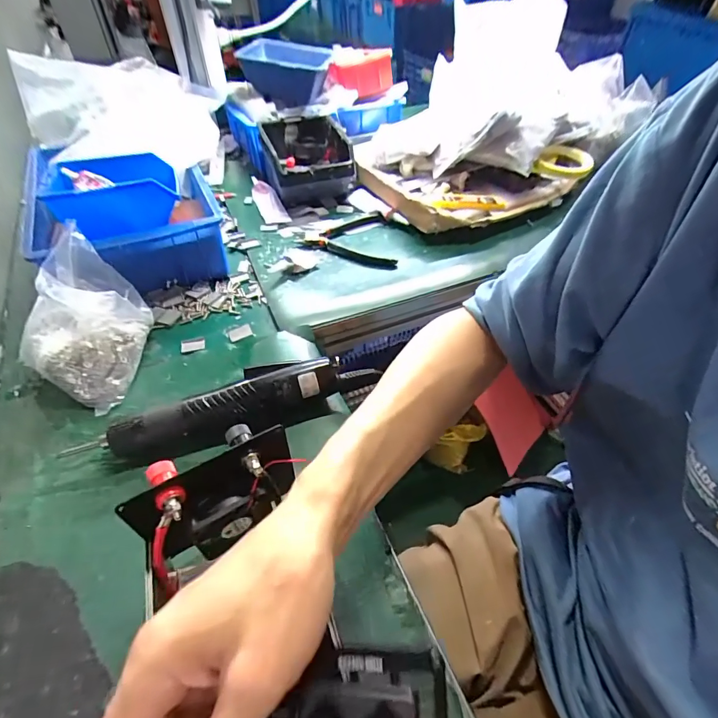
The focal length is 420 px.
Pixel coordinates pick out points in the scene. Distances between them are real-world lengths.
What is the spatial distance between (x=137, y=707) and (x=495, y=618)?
289 mm

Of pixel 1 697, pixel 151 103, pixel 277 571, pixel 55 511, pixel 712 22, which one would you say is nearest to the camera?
pixel 277 571

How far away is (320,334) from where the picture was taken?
48.7 cm

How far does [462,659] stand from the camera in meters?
0.34

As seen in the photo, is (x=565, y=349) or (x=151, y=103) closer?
(x=565, y=349)

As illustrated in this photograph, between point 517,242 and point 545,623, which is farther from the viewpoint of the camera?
point 517,242

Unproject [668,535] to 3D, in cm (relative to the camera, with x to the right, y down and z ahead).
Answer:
(21.7, 12.4, 29.0)

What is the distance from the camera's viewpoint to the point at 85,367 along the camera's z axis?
14.99 inches

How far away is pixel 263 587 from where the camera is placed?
177 millimetres

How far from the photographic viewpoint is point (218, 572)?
18.9 cm

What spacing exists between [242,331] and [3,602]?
11.33 inches

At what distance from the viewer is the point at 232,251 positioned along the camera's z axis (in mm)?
568

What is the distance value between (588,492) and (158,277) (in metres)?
0.50

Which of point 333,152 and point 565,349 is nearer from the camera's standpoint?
point 565,349

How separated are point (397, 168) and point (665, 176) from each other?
1.584 feet

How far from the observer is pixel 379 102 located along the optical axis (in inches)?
28.09

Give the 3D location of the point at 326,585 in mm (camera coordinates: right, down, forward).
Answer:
(-15, 102, 187)

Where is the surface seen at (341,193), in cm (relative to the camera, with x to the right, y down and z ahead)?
(-2.7, -26.0, 65.8)

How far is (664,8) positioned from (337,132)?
135.5 centimetres

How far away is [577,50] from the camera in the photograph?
1.58 metres

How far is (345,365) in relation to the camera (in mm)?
560

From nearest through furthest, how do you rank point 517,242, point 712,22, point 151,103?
point 517,242, point 151,103, point 712,22
